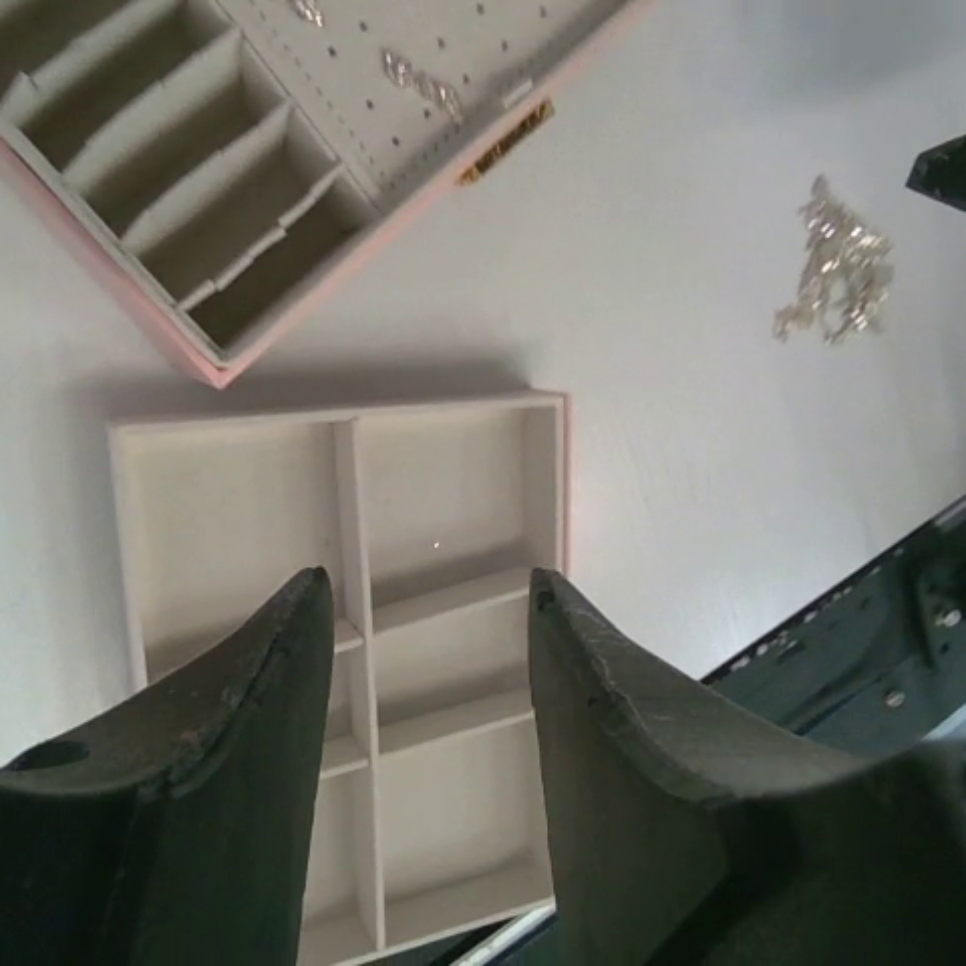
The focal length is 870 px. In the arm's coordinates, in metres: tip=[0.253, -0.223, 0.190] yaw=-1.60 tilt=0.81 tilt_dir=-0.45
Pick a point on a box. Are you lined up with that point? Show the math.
Box: at (204, 129)
Spot straight below the gripper: (239, 463)
Gap right in the picture: about -0.017 m
Gap up in the picture: about 0.100 m
Picture right, in the arm's axes = (cos(yaw), sin(yaw)) = (cos(-1.60), sin(-1.60)) = (-0.029, -1.000)
Picture up, in the arm's axes = (-sin(yaw), cos(yaw)) = (1.000, -0.029)
Move = gap right * picture right + gap up * picture up = -0.017 * (-0.029, -1.000) + 0.100 * (1.000, -0.029) = (0.100, 0.014) m
Goal = tip + move = (0.253, -0.223) + (0.100, 0.014) = (0.353, -0.209) m
Length of the move = sqrt(0.100^2 + 0.014^2) = 0.101 m
Lined up (within 0.02 m)? 0.101 >= 0.02, so no
